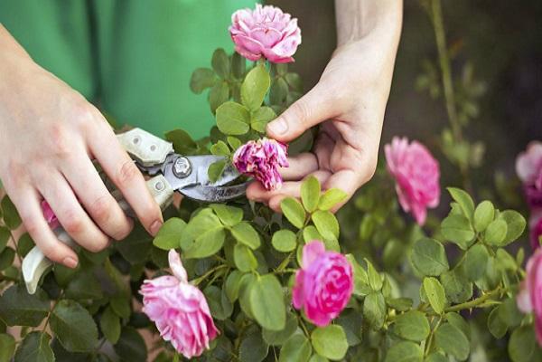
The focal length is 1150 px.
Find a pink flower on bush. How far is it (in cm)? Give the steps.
Pixel: (179, 310)
Edge pixels: (169, 252), (200, 354)
Size in the image = √((200 − 169)² + (354 − 252)²) = 107 px
Real size ≈ 7.9 cm
Distance = focal length × real size / size in the image = 1150 × 7.9 / 107 = 84.9 cm
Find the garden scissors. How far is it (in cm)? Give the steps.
Pixel: (159, 186)
Edge pixels: (23, 259), (219, 156)
Size in the image = √((219 − 23)² + (259 − 156)²) = 221 px
Real size ≈ 18.2 cm
Distance = focal length × real size / size in the image = 1150 × 18.2 / 221 = 94.7 cm
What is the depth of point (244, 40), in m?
0.96
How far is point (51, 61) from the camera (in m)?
1.11
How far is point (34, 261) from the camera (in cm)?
91.7
